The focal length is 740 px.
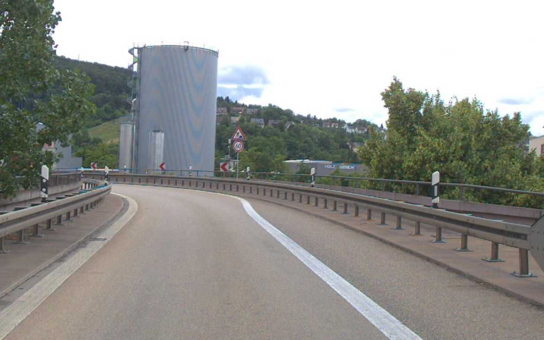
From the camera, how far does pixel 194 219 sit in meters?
20.9

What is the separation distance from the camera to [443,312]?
800 centimetres

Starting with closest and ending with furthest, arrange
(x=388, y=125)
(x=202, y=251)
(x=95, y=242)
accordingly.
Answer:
(x=202, y=251) → (x=95, y=242) → (x=388, y=125)

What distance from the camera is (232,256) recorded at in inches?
491

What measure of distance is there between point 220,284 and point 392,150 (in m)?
22.4

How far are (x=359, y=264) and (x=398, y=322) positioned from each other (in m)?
4.32

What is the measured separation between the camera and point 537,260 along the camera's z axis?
11886mm

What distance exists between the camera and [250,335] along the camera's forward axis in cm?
670

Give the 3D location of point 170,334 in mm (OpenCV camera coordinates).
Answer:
(-926, 1429, 6655)

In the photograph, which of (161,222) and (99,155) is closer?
(161,222)

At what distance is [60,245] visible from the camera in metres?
12.9

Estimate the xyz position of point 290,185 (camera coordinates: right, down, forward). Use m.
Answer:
(0.84, 0.69, 34.47)

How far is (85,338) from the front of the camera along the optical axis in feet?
20.9

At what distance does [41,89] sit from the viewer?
15.8m

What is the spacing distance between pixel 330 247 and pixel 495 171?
16.9 meters

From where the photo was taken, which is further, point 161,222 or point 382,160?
point 382,160

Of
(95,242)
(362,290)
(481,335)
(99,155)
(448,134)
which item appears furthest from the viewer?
(99,155)

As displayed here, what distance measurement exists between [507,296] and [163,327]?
4.37m

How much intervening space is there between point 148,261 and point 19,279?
108 inches

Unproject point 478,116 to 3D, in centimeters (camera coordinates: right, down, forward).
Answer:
(847, -210, 3093)

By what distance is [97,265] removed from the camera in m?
10.9

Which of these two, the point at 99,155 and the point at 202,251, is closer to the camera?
the point at 202,251

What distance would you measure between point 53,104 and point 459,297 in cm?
862
